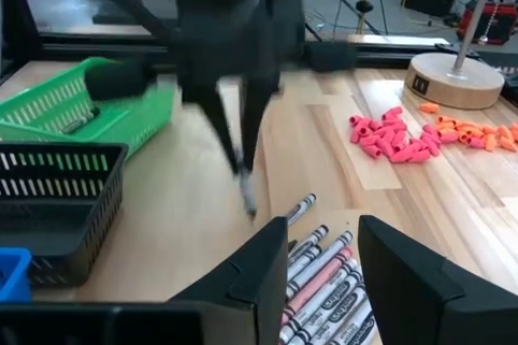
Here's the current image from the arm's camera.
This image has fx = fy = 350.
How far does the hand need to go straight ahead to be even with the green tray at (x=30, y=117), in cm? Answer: approximately 23.6 centimeters
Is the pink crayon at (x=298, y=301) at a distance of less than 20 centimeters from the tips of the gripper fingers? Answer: yes
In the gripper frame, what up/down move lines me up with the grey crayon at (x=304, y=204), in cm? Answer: down 8.5 centimeters
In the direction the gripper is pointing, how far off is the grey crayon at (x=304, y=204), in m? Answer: approximately 0.188 meters
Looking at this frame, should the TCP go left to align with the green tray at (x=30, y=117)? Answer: yes
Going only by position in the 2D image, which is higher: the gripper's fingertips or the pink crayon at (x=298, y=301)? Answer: the gripper's fingertips
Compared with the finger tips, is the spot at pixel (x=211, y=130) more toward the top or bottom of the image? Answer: top
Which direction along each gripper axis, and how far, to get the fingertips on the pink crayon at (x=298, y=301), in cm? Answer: left 0.8 centimeters / down 11.1 centimeters / forward 9.3 centimeters
